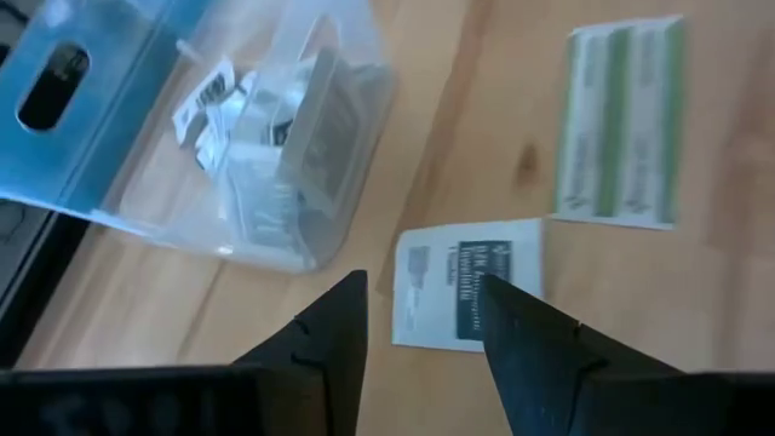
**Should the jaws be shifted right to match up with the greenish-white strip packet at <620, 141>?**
yes

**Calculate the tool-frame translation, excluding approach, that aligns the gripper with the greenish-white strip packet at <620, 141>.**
7.7 centimetres right, then 3.4 centimetres up

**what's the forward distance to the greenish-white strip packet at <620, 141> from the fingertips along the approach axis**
5.3 centimetres

